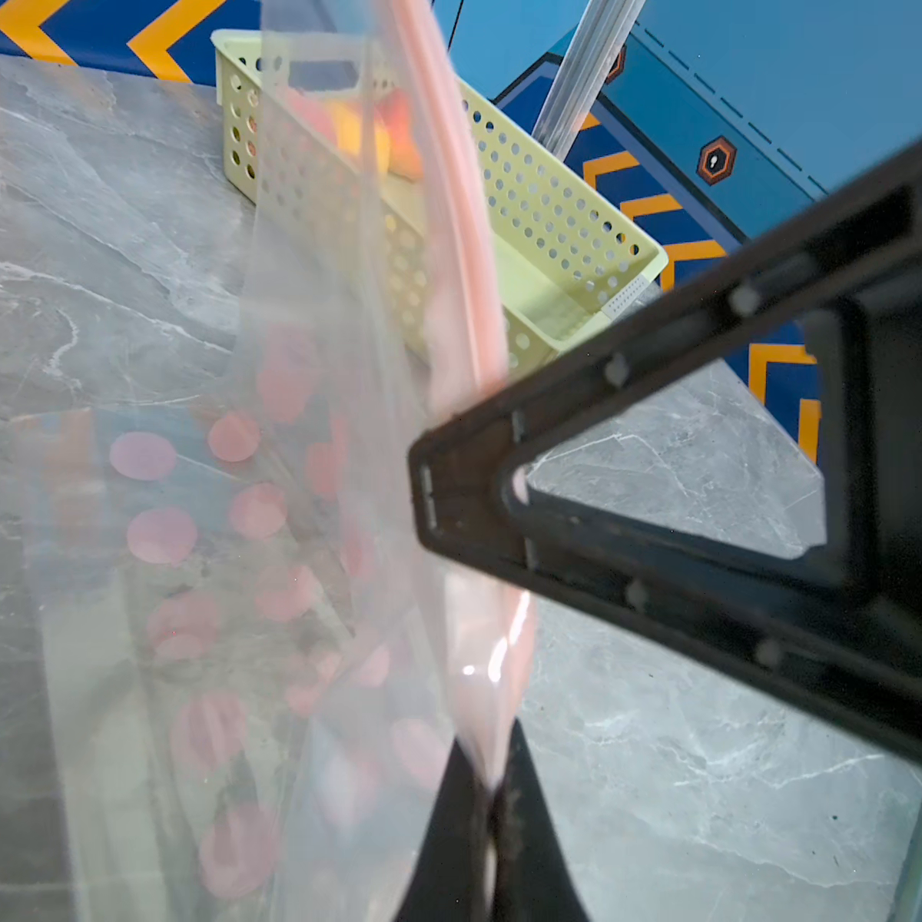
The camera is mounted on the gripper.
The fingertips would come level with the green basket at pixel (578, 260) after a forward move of 43cm.
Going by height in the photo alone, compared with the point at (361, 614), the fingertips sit lower.
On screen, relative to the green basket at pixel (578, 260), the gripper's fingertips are lower.
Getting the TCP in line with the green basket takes 8cm to the right and 2cm up.
